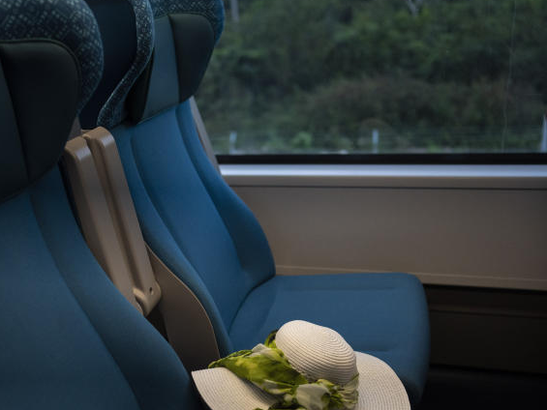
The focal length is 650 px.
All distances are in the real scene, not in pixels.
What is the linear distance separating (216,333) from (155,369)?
1.17ft

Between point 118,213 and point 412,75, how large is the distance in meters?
1.29

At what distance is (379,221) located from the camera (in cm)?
215

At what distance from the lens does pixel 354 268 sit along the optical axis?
7.22ft

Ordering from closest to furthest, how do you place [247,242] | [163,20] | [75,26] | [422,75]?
[75,26]
[163,20]
[247,242]
[422,75]

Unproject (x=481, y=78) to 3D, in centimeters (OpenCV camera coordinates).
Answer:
(66, -40, 216)

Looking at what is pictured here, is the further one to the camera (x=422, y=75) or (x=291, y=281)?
(x=422, y=75)

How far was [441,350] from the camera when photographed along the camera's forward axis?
7.02 feet

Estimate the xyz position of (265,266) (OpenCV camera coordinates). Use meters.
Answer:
(-0.02, 0.18, 1.86)

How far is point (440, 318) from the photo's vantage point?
84.1 inches

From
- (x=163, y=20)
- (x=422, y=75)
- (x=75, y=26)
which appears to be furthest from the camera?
(x=422, y=75)

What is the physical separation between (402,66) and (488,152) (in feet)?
1.31

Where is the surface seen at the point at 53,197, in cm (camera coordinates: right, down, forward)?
(-35, -1, 101)

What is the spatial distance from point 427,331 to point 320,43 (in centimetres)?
110

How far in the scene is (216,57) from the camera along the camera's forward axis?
7.80 ft

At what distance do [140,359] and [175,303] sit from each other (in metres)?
0.37

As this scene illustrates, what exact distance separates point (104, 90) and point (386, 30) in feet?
3.95

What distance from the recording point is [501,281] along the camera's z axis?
2082 mm

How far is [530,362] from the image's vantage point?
2.08 meters

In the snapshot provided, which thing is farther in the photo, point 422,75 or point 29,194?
point 422,75

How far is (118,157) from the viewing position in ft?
4.10

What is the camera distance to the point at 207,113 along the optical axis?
2456 mm

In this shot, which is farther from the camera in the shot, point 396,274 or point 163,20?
point 396,274
